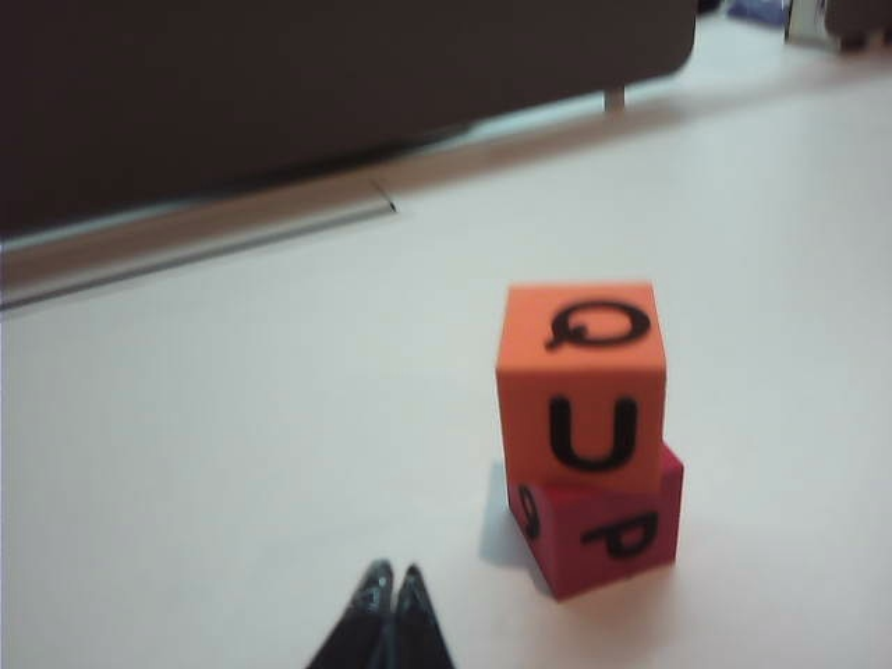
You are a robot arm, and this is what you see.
Given the red block at [602, 530] and the white table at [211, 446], the farther one from the lens is the white table.
The physical width of the orange block at [581, 383] comes out to 51 millimeters.
The range from the camera to the orange block at [581, 383] is 198 millimeters.
